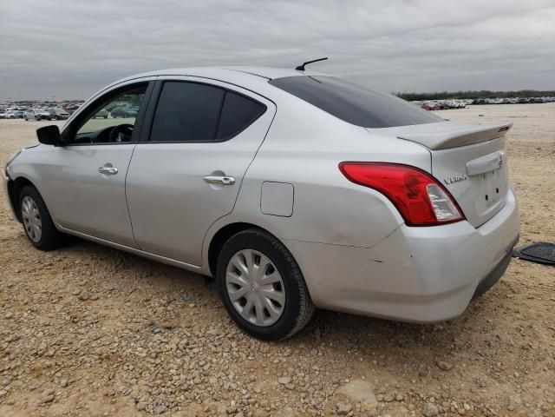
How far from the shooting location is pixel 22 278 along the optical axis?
396 centimetres

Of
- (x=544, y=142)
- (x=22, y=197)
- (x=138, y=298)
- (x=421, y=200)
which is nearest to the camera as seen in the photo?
(x=421, y=200)

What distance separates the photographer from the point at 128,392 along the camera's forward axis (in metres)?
2.48

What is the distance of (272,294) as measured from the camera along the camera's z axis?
274 centimetres

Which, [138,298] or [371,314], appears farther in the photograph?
[138,298]

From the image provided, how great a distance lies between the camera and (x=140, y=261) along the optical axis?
169 inches

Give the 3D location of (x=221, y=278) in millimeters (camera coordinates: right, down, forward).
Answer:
(-355, 443, 2988)

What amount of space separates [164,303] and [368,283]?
175 cm

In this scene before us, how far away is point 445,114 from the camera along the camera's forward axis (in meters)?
50.8

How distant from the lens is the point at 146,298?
358cm

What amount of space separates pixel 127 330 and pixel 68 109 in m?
66.4

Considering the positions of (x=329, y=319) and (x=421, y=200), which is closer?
(x=421, y=200)

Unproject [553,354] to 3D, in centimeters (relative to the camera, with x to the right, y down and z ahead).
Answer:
(160, 84, 273)

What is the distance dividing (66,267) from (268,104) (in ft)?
8.39

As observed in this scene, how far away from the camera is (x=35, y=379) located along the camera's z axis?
8.54 ft

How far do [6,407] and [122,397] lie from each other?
1.88 feet

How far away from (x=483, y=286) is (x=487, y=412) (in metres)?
0.62

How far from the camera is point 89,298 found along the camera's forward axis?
360 centimetres

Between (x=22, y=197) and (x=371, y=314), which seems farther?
(x=22, y=197)

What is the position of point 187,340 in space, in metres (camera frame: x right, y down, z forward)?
(-0.57, 0.83, 2.97)

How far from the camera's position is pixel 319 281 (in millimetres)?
2504

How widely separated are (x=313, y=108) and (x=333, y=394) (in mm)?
1555

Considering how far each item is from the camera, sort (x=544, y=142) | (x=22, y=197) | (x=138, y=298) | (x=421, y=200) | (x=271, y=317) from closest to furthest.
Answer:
(x=421, y=200)
(x=271, y=317)
(x=138, y=298)
(x=22, y=197)
(x=544, y=142)
